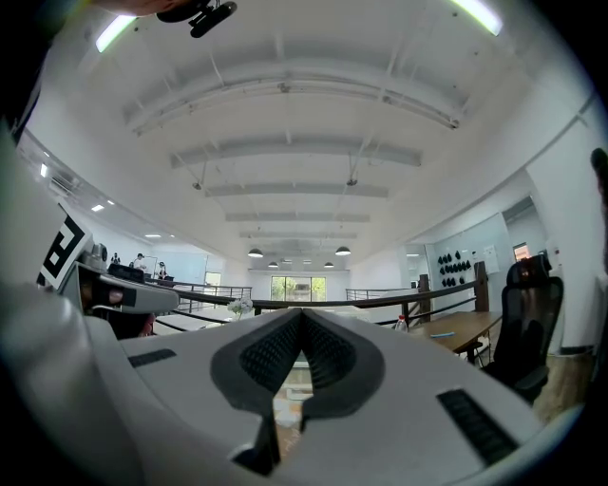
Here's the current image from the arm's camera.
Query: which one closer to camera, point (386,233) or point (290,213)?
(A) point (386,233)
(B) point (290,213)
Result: A
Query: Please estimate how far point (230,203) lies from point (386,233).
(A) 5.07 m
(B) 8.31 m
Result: A
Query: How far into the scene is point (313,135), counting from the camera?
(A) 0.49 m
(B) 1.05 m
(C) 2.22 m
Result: C
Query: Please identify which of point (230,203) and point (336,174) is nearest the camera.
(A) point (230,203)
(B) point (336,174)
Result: B
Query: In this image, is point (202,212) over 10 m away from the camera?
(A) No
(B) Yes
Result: A
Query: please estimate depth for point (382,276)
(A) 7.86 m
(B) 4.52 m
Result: B
